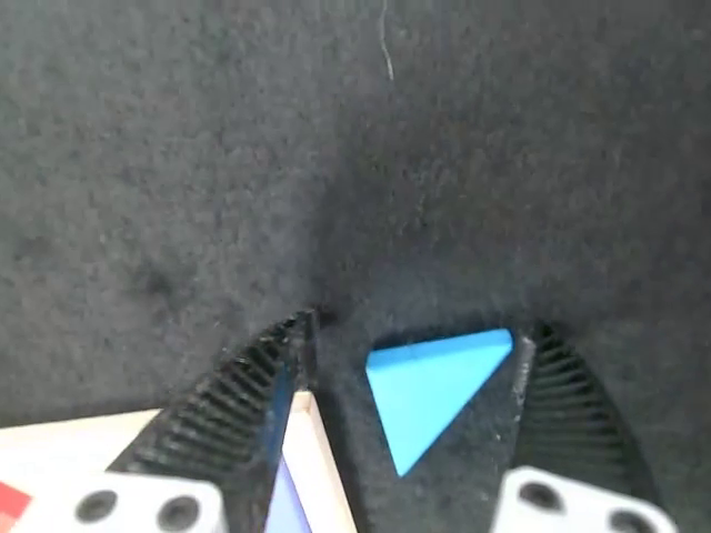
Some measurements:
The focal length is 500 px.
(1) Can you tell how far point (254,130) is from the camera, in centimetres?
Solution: 10.6 cm
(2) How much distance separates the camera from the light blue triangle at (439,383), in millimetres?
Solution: 121 mm
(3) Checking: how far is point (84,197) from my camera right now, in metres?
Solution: 0.116 m
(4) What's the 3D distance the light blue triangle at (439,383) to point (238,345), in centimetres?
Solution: 5.2 cm
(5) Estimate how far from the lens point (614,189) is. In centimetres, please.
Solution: 10.5 cm
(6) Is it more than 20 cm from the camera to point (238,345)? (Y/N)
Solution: N
